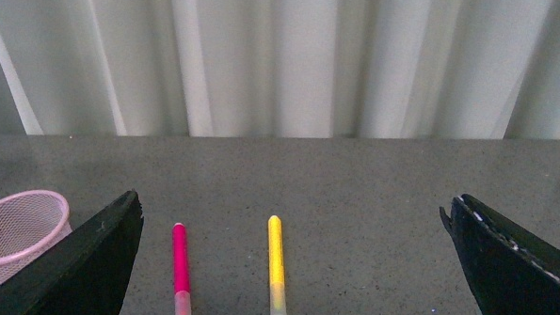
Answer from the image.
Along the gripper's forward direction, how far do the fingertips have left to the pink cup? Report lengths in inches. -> 7.2 inches
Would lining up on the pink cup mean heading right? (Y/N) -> N
